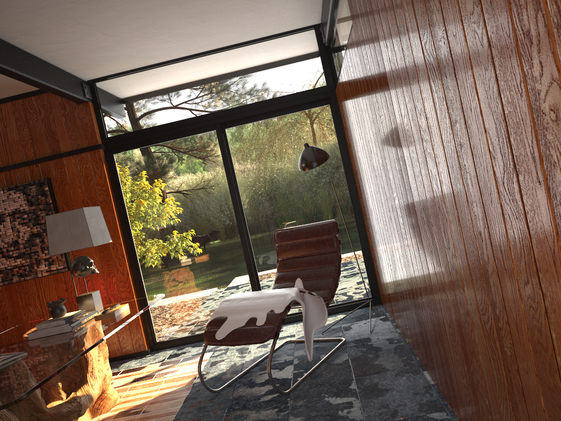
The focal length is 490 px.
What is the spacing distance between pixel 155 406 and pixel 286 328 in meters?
1.47

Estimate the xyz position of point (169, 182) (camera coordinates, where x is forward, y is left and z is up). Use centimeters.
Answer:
(448, 102, 26)

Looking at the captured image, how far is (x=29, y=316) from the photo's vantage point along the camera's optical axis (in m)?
4.52

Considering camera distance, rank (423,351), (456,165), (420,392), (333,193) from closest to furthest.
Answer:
(456,165) → (420,392) → (423,351) → (333,193)

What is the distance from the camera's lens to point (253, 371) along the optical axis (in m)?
3.38

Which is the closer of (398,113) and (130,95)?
(398,113)

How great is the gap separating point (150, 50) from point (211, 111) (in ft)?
2.40

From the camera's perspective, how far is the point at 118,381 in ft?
12.6

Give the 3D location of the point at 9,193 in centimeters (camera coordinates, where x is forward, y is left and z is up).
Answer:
(441, 247, 15)

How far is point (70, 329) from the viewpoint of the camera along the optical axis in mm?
2882

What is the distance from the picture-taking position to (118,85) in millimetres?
4469

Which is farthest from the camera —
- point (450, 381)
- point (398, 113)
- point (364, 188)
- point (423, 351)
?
point (364, 188)

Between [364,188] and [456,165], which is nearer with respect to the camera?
[456,165]

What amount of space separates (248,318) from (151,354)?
1.84 m

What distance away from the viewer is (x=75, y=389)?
9.99 feet

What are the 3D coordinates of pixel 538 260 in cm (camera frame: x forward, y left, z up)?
(100, -53, -10)

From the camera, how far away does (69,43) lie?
3.55 meters

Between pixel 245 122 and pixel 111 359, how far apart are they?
8.20 feet

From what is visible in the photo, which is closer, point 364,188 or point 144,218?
point 364,188

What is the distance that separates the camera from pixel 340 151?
4.41 meters

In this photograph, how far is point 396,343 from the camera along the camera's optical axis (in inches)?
130

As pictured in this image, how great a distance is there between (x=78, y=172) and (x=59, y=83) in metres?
0.86

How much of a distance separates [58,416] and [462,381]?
2.09m
